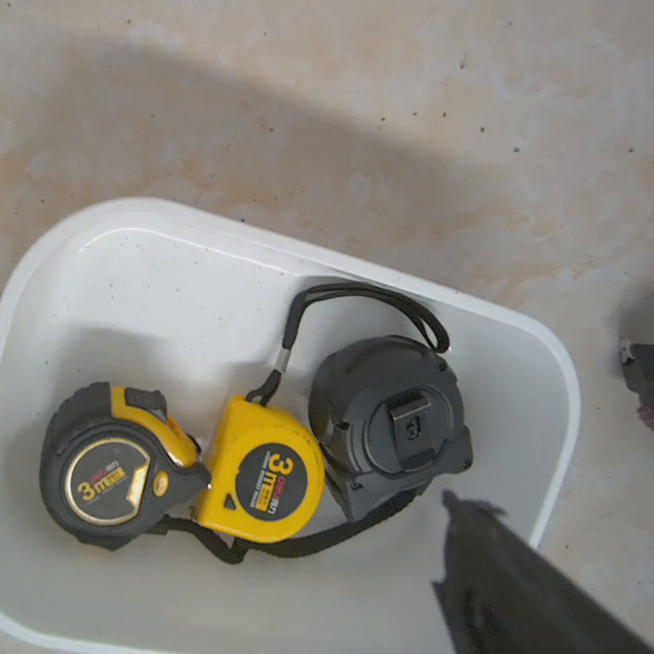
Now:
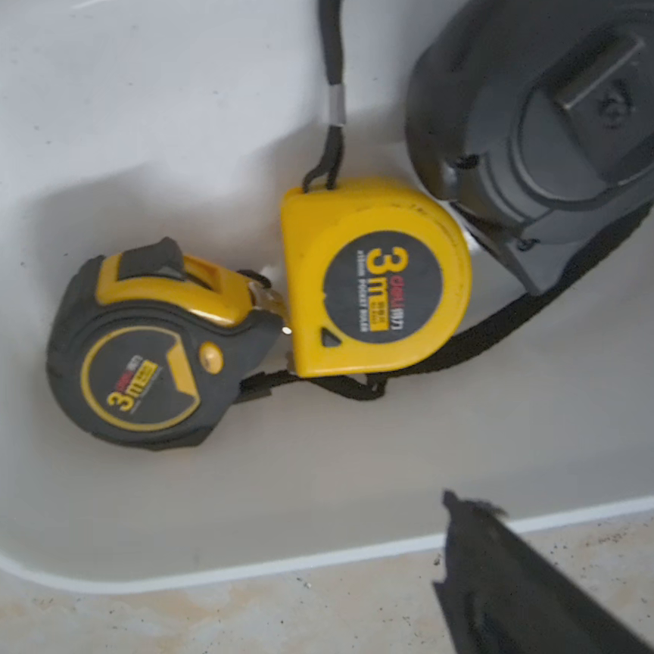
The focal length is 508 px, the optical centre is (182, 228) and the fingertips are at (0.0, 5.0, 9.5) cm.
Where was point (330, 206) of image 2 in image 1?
[262, 416]
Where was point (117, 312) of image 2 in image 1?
[121, 426]
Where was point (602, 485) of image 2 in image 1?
out of view
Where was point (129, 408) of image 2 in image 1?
[89, 499]
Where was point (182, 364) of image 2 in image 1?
[140, 480]
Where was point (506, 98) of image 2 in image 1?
[369, 401]
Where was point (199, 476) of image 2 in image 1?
[105, 576]
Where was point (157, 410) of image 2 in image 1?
[105, 508]
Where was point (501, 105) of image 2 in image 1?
[366, 403]
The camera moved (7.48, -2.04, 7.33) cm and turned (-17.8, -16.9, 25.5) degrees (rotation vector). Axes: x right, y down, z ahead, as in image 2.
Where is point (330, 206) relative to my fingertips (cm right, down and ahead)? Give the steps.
Match in image 1: (262, 416)
Lens distortion: small
Corrected for the turn = (262, 416) rotated by (17.8, 16.9, -25.5) degrees = (461, 176)
Disparity in x = 461 - 330 = 131 px
Pixels from centre = 461 - 182 = 279 px
Depth = (focal length × move right - pixels from centre × move ahead) / disparity = (508 × 7.48 - 279 × 7.33) / 131 = (3799.84 - 2045.07) / 131 = 1754.77 / 131 = 13.4 cm
Right of the camera = (x - centre x) × depth / focal length = (330 - 182) × 13.4 / 508 = 3.9 cm
Down from the camera = (y - centre y) × depth / focal length = (206 - 228) × 13.4 / 508 = -0.6 cm
Offset = (right, down, depth) - fingertips = (3.9, -0.6, 13.4) - (0.0, 5.0, 9.5) = (3.9, -5.6, 3.9) cm
Between the fingers? no
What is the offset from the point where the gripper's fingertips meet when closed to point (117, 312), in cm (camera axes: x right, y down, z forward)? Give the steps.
Match in image 1: (121, 426)
Lens distortion: small
Corrected for the turn = (121, 426) rotated by (17.8, 16.9, -25.5) degrees = (322, 240)
Disparity in x = 322 - 117 = 205 px
Pixels from centre = 322 - 182 = 140 px
Depth = (focal length × move right - pixels from centre × move ahead) / disparity = (508 × 7.48 - 140 × 7.33) / 205 = (3799.84 - 1026.2) / 205 = 2773.64 / 205 = 13.5 cm
Right of the camera = (x - centre x) × depth / focal length = (117 - 182) × 13.5 / 508 = -1.7 cm
Down from the camera = (y - centre y) × depth / focal length = (312 - 228) × 13.5 / 508 = 2.2 cm
Offset = (right, down, depth) - fingertips = (-1.7, 2.2, 13.5) - (0.0, 5.0, 9.5) = (-1.7, -2.8, 4.0) cm
Between the fingers? no
